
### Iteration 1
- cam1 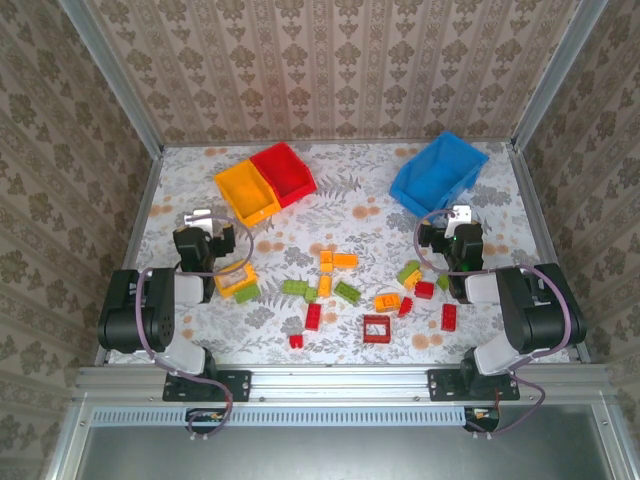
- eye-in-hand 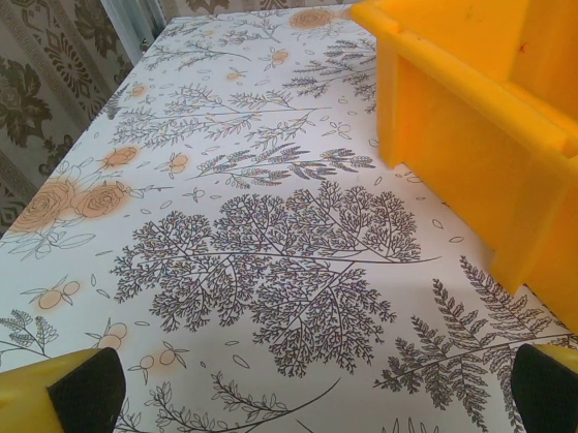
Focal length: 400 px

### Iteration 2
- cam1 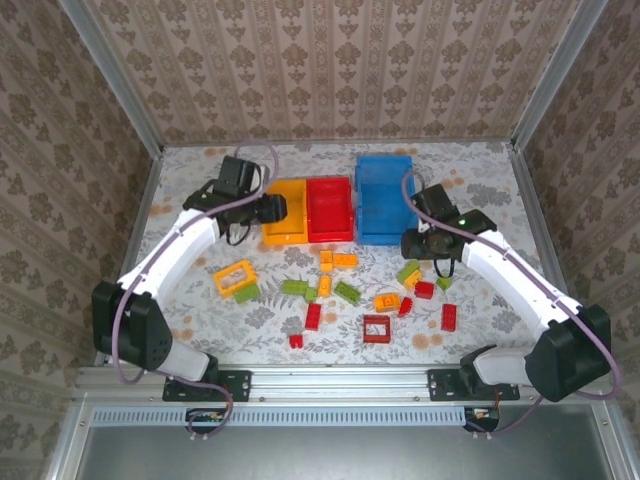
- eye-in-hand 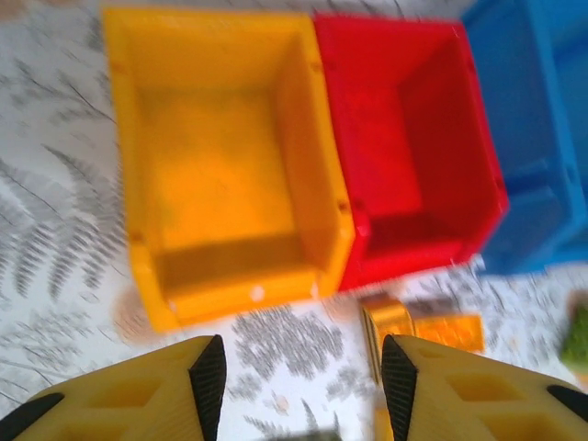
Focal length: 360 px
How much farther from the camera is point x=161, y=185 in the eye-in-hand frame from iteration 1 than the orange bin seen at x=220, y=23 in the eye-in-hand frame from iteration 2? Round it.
5 centimetres
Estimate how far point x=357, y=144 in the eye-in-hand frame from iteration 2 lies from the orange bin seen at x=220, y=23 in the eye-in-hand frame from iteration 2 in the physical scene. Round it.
~15 centimetres
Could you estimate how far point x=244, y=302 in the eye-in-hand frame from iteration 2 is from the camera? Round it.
~23 centimetres
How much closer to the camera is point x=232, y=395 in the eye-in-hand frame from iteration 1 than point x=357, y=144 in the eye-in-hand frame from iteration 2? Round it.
15 centimetres
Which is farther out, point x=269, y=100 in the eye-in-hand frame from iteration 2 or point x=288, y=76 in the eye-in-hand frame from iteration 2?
point x=269, y=100 in the eye-in-hand frame from iteration 2
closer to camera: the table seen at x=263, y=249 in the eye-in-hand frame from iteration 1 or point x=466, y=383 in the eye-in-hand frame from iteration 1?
point x=466, y=383 in the eye-in-hand frame from iteration 1
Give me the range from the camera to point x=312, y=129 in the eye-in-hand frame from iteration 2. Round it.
~22 centimetres
